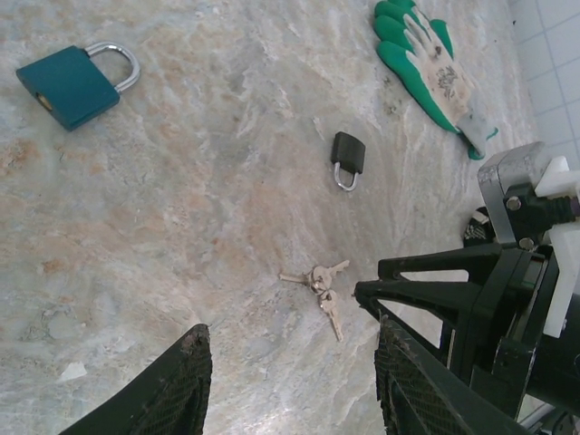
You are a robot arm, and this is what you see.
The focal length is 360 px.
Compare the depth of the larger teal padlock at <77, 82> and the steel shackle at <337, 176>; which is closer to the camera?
The larger teal padlock.
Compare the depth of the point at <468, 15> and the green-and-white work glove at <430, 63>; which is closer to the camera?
The green-and-white work glove at <430, 63>.
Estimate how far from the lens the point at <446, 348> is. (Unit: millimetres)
I'd estimate 195 mm.
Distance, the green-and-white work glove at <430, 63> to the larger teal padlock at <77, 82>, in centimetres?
Around 36.0 cm, point to point.
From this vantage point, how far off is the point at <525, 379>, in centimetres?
Close to 14.4 cm.
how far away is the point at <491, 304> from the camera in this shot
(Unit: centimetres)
Maybe 16.6 cm.
